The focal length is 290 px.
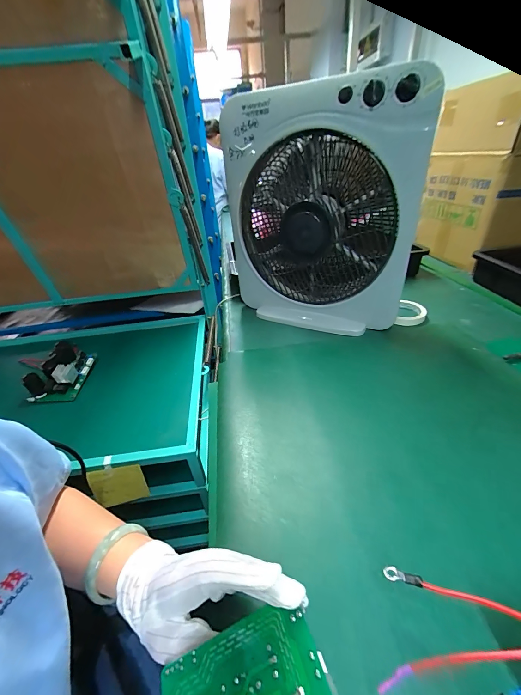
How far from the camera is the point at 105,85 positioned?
0.52 meters

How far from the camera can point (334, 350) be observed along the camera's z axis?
59.9 cm

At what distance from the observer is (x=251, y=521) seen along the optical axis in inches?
12.91

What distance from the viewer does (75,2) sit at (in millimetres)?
449

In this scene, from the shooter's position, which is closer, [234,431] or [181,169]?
[234,431]

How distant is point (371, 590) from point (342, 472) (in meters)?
0.12

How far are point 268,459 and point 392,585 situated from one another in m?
0.18

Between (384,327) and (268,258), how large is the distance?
0.967 ft

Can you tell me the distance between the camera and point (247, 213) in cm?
62.7

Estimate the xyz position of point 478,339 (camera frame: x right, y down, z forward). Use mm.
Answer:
(430, -16, 574)

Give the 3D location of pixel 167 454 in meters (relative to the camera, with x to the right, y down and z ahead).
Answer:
(-0.175, 0.202, 0.552)

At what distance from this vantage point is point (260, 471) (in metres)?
0.38

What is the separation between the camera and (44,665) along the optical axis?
20.4 cm

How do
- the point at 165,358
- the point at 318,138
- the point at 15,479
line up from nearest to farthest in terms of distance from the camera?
the point at 15,479 → the point at 318,138 → the point at 165,358

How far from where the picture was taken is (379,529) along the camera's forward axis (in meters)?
0.31

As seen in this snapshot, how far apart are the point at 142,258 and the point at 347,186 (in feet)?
1.81

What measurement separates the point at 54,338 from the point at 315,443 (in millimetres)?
951

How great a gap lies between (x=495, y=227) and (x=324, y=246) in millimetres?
604

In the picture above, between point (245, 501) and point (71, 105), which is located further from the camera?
point (71, 105)

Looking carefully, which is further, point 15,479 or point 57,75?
point 57,75

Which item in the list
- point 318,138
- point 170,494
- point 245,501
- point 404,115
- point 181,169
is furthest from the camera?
point 181,169

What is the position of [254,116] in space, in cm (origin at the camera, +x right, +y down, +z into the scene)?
(-1.1, -39.7, 50.1)

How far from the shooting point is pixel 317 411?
46.1 centimetres
